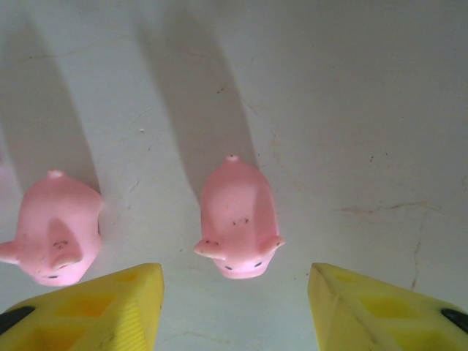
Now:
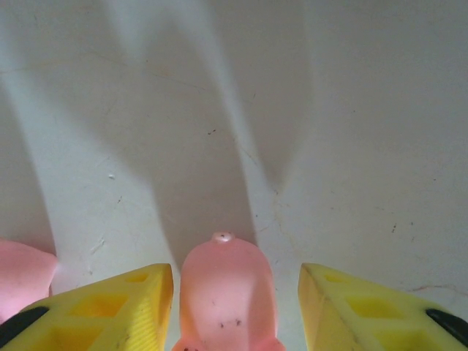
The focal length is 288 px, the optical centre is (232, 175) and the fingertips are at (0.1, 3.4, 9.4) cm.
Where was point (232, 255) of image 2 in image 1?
[240, 171]
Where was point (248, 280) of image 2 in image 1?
[253, 188]
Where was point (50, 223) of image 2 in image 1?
[95, 171]
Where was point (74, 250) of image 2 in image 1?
[115, 191]
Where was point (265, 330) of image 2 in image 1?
[267, 227]
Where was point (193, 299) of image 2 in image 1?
[211, 205]
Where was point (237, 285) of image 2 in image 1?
[245, 192]
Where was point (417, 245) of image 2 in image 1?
[392, 170]
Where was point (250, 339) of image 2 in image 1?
[256, 233]
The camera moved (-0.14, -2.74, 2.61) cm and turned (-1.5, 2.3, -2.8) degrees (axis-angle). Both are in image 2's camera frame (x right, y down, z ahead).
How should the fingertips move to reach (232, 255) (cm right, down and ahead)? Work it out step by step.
In image 1: (240, 171)
Lens distortion: small
Corrected for the turn = (240, 171) rotated by (1.5, -2.3, 2.8) degrees = (229, 164)
Parallax in y = 164 - 255 = -91 px
Pixels from centre = 164 - 175 = -11 px
Depth = (focal length * move down - pixels from centre * move ahead) / parallax = (288 * (-2.74) - (-11) * 2.61) / (-91) = (-789.12 - (-28.71)) / (-91) = -760.41 / (-91) = 8.4 cm
Right of the camera = (x - centre x) * depth / focal length = (232 - 232) * 8.4 / 288 = 0.0 cm
Down from the camera = (y - centre y) * depth / focal length = (255 - 175) * 8.4 / 288 = 2.3 cm
Offset = (right, down, depth) - fingertips = (0.0, 2.3, 8.4) - (0.1, 3.4, 9.4) = (-0.1, -1.1, -1.0) cm
Would the fingertips close on that exact spot? maybe
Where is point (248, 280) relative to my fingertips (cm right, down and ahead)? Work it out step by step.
In image 1: (253, 188)
Lens distortion: small
Corrected for the turn = (253, 188) rotated by (1.5, -2.3, 2.8) degrees = (241, 181)
Parallax in y = 181 - 280 = -99 px
Pixels from centre = 181 - 175 = 6 px
Depth = (focal length * move down - pixels from centre * move ahead) / parallax = (288 * (-2.74) - 6 * 2.61) / (-99) = (-789.12 - 15.66) / (-99) = -804.78 / (-99) = 8.1 cm
Right of the camera = (x - centre x) * depth / focal length = (248 - 232) * 8.1 / 288 = 0.4 cm
Down from the camera = (y - centre y) * depth / focal length = (280 - 175) * 8.1 / 288 = 3.0 cm
Offset = (right, down, depth) - fingertips = (0.4, 3.0, 8.1) - (0.1, 3.4, 9.4) = (0.3, -0.4, -1.3) cm
Would the fingertips close on that exact spot? yes
